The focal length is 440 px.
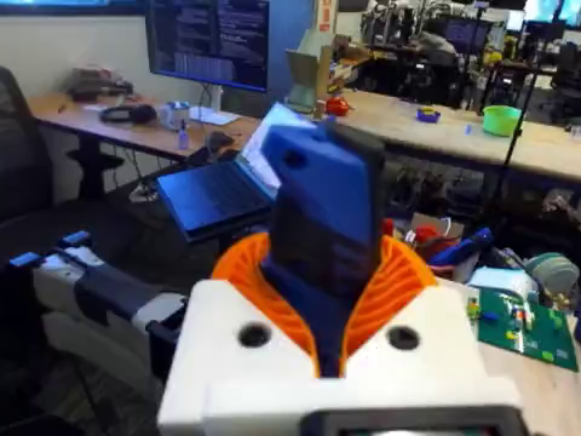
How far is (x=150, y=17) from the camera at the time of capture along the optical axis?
197.1 cm

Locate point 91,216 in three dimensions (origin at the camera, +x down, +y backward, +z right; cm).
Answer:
(-0.8, -186.2, -81.3)

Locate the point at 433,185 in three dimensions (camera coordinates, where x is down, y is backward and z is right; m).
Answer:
(-0.215, -2.913, 0.960)

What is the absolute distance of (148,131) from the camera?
1849mm

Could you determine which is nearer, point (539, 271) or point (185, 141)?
point (539, 271)

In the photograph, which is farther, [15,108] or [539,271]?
[15,108]

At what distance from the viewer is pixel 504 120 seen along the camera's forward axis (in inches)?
88.62

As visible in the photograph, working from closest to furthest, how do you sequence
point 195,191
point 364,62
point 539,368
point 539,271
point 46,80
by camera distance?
point 539,368 → point 539,271 → point 195,191 → point 46,80 → point 364,62

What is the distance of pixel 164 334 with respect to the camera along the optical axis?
416mm

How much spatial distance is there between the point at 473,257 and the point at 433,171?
2.312 m

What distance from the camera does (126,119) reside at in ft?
6.342

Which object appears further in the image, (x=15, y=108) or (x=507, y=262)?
(x=15, y=108)

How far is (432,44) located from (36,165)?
3.451 meters

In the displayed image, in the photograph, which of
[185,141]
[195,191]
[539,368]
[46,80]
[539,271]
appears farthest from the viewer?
[46,80]

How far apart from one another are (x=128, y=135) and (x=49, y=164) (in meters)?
0.399

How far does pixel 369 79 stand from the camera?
4.526 m

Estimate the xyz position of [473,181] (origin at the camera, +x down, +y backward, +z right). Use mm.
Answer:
(-257, -3012, 1276)

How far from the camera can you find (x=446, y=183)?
9.734 feet

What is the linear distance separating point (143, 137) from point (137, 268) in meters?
0.806

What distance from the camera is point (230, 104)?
8.053ft

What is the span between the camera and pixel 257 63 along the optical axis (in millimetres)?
1854

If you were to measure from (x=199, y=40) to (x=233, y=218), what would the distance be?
118.7 cm

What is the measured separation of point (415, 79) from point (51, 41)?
197.7 cm
